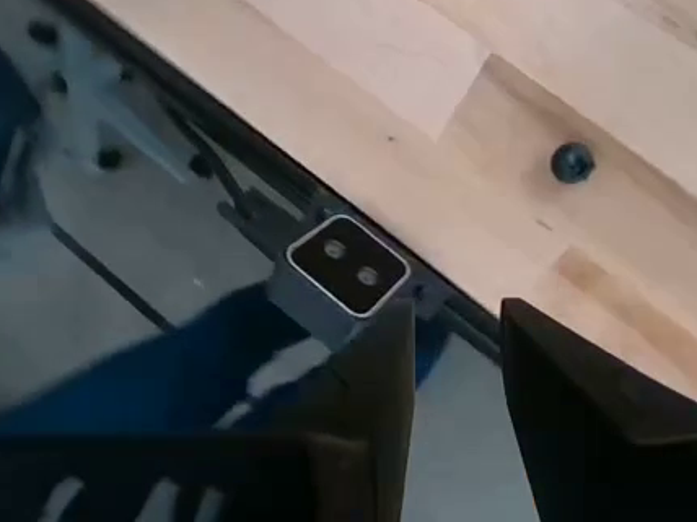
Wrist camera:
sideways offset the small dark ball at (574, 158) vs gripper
Right: 47 mm.
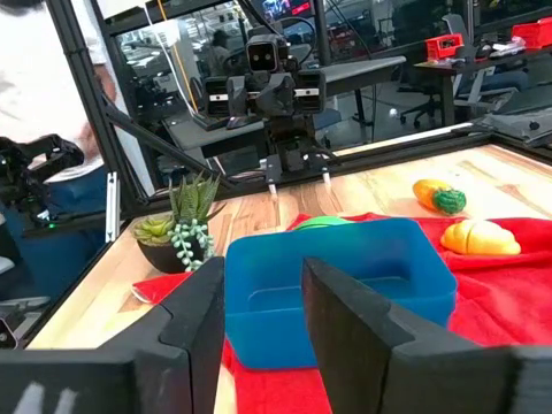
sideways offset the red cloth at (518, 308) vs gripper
Right: 226 mm.
